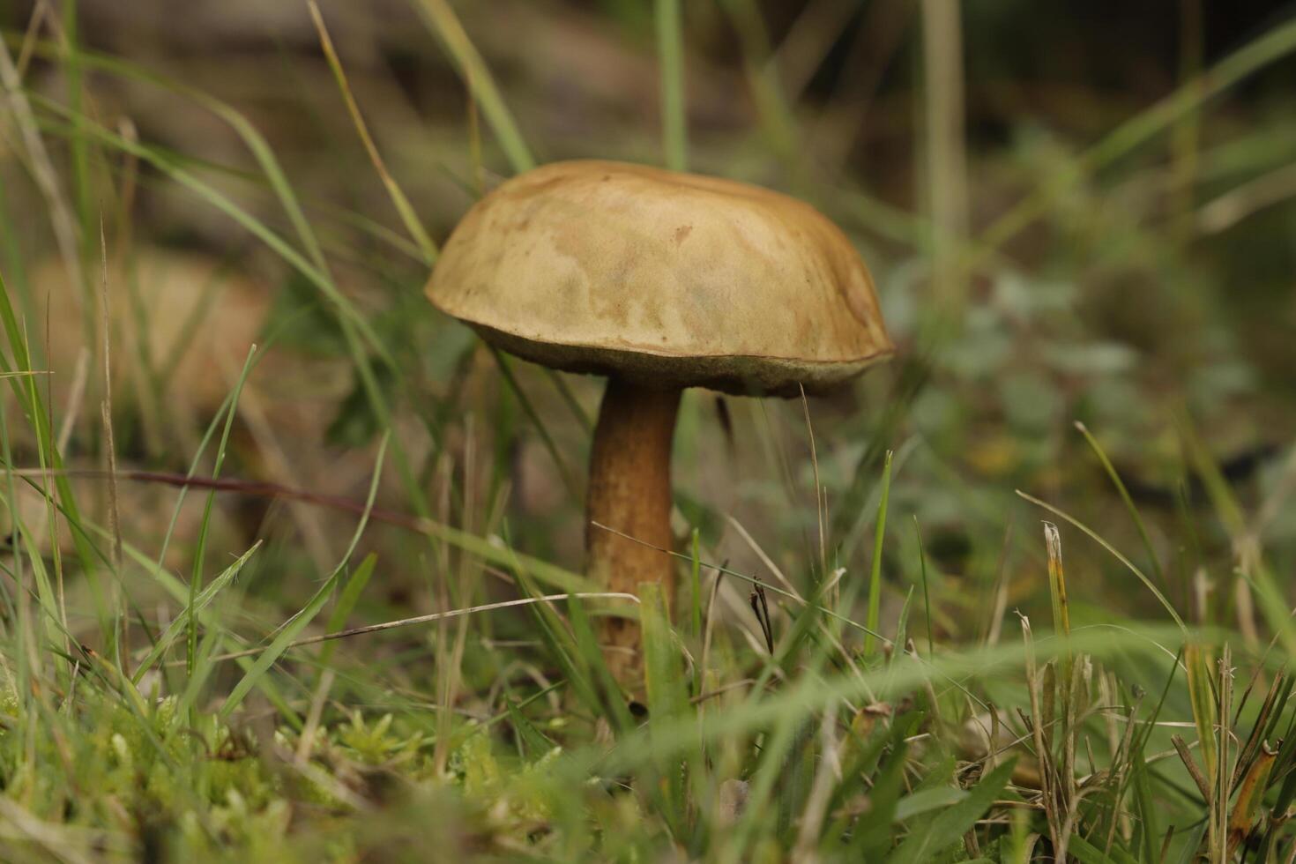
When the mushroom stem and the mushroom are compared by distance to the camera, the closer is the mushroom.
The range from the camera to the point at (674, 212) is twenty centimetres.
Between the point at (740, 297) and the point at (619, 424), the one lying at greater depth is the point at (619, 424).
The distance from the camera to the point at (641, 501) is twenty-four centimetres.
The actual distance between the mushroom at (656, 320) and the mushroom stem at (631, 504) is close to five centimetres.
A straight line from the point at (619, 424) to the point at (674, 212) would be five centimetres long.
